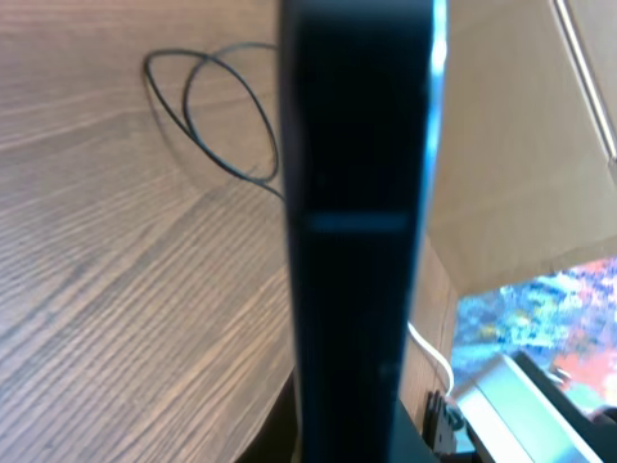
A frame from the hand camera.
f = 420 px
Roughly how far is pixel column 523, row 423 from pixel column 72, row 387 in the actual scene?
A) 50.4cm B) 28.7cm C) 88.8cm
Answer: B)
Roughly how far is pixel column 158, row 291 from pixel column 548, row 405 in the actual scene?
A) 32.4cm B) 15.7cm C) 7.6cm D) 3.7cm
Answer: A)
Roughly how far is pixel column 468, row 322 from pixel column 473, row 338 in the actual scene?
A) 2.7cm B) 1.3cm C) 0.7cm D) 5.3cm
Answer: D)
